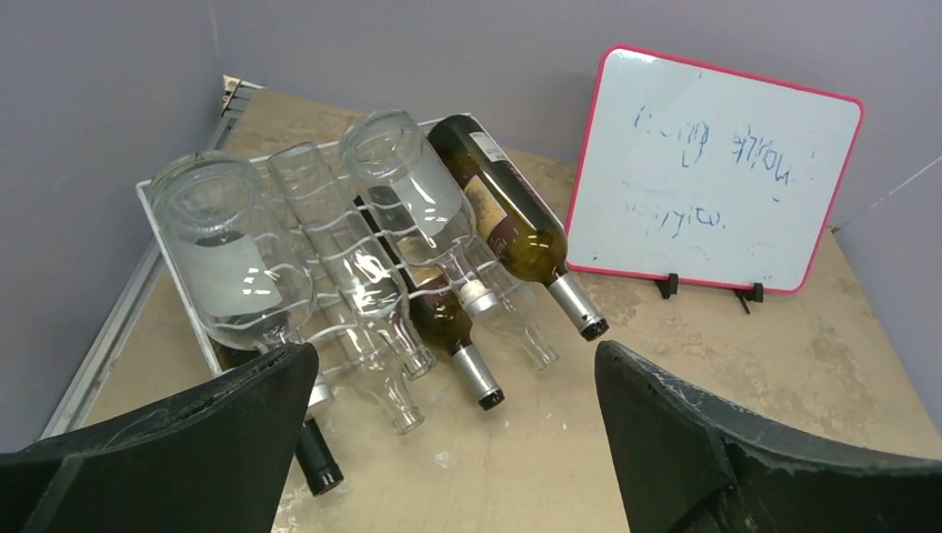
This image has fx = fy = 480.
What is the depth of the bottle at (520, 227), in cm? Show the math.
Physical span ≈ 7.3 cm
Edges: (492, 250), (547, 207)
Span in the image = √((547 - 492)² + (250 - 207)²) = 70 px
Distance from the camera = focal length × physical span / span in the image = 480 × 7.3 / 70 = 50.1 cm
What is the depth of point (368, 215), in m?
0.51
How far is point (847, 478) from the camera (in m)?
0.05
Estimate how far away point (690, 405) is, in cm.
9.1
